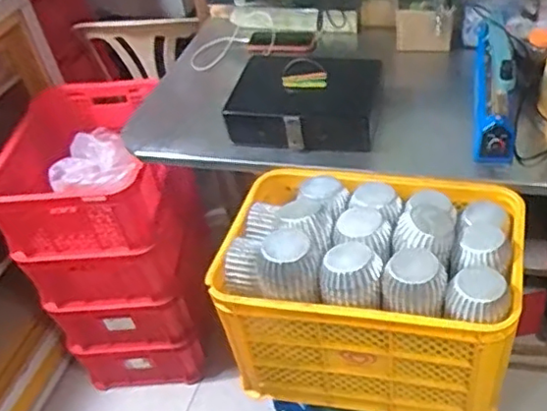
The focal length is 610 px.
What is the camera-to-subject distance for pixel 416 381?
100.2 cm

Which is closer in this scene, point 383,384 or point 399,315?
point 399,315

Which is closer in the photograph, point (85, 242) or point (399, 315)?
point (399, 315)

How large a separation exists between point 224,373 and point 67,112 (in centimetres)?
81.8

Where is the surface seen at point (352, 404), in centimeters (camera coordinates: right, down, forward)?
(14.8, 37.6, 111.5)

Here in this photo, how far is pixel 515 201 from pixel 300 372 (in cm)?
49.5

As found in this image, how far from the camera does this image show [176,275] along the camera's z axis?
168.3cm

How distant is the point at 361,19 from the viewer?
1.526 metres

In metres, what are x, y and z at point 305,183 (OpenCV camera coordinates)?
(0.066, -0.038, 1.180)

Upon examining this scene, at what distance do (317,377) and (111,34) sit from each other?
3.764ft

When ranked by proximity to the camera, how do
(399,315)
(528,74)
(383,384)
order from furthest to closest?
1. (528,74)
2. (383,384)
3. (399,315)

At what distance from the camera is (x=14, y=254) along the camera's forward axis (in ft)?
5.105

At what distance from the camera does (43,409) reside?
178.0 cm

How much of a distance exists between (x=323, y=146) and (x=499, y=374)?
0.556 m

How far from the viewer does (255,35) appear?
1.545 meters

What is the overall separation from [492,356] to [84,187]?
1.089m

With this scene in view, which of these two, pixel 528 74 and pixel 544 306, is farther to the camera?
pixel 544 306

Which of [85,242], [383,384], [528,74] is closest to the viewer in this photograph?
[383,384]

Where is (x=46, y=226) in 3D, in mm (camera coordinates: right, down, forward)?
(-498, 58, 1493)

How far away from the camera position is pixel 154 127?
51.63 inches

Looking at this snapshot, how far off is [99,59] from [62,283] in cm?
65.8

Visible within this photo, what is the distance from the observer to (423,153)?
125.6cm

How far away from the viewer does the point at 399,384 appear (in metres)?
1.026
